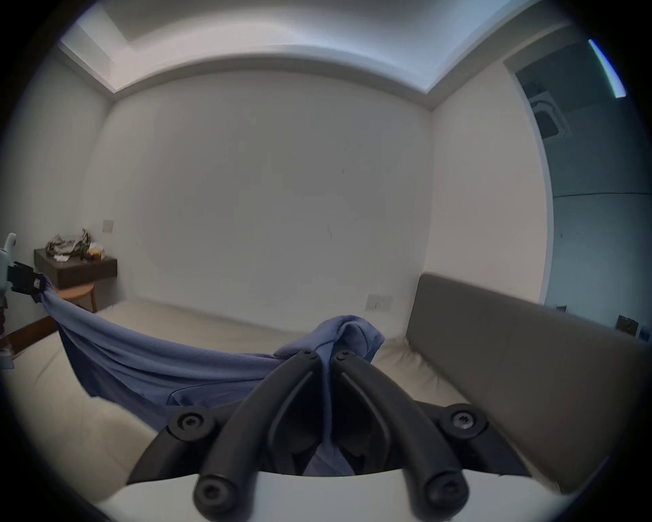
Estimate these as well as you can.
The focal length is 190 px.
Input: Which has more distance from the camera: point 392,322 or point 281,183?
Output: point 392,322
Input: Which one is closer to the lens, point 191,340 or point 217,223, in this image?
Output: point 191,340
Input: So how far away from us is point 201,131 in this picture? (in inches) Digits only.
Output: 37.2
Input: Find the real distance, not the image one, between point 292,185 and point 201,131. (in inches) Digits only.
Output: 31.6
Input: Compute the depth of point 292,185 in camera coordinates. (in inches) Digits only.
Output: 42.0
Input: please estimate depth for point 173,212
(in inches) Digits only.
Output: 38.5
